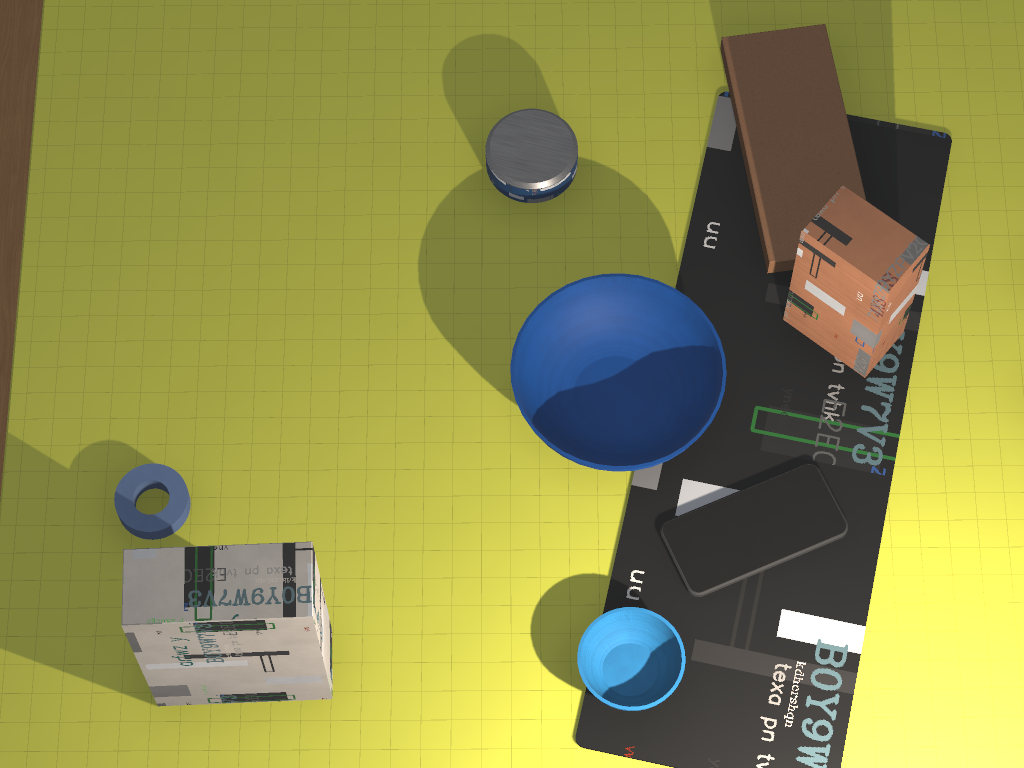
The camera sees the bowl at (618, 372) at a depth of 7.4 feet.
From the viewpoint of this photo, the point at (192, 111) is 7.8 feet away.
The z-distance from the camera to the box at (854, 280) is 7.0 feet.
